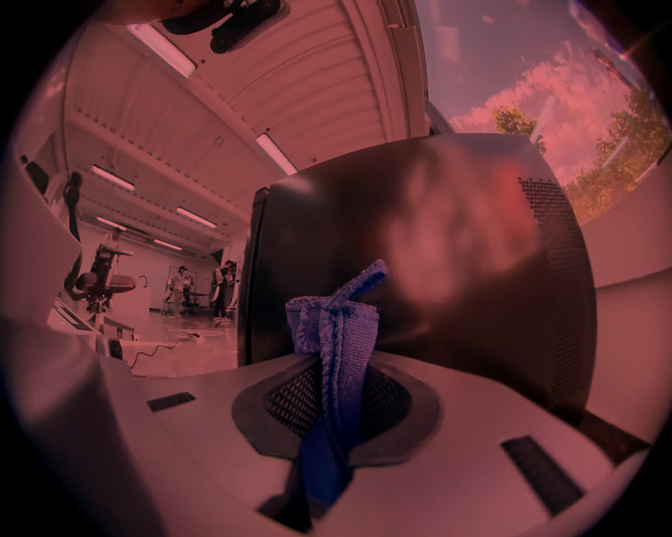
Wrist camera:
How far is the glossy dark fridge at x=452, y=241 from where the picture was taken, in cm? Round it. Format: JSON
{"answer_cm": 10}
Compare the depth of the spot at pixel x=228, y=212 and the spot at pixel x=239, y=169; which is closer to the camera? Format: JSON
{"answer": "spot at pixel x=239, y=169"}
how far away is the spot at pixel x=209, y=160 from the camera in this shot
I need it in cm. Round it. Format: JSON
{"answer_cm": 216}
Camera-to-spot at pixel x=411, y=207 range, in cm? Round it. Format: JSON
{"answer_cm": 12}
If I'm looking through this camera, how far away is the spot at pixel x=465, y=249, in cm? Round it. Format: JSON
{"answer_cm": 9}
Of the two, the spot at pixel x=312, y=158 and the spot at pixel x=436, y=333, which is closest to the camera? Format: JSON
{"answer": "spot at pixel x=436, y=333"}
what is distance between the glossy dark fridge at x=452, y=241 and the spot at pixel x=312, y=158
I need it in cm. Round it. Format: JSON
{"answer_cm": 328}
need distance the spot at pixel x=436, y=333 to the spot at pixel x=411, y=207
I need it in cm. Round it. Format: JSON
{"answer_cm": 10}
